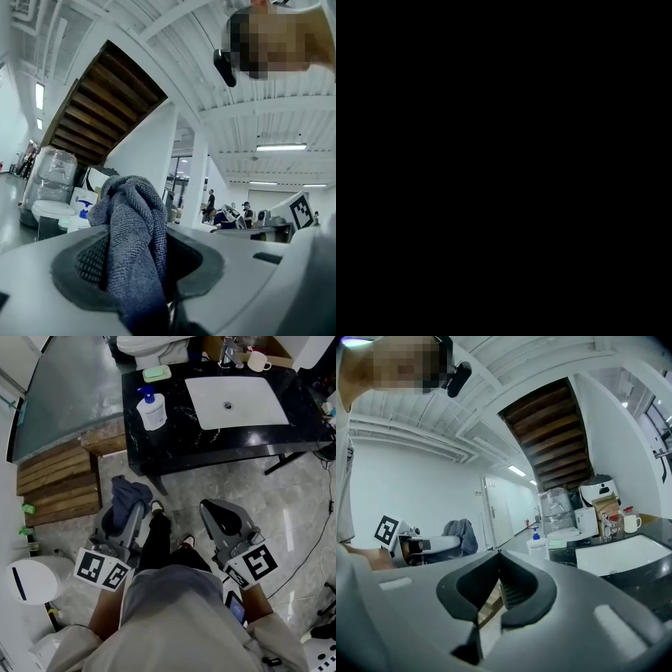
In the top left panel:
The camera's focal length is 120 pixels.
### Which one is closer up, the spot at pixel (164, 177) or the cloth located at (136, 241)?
the cloth located at (136, 241)

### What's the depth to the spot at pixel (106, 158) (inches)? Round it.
approx. 93in

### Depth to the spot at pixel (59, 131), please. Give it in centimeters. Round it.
approx. 150cm

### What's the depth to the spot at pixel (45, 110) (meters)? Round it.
approx. 1.99m

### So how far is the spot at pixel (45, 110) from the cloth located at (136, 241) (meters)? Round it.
approx. 4.32m

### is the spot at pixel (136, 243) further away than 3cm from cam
yes

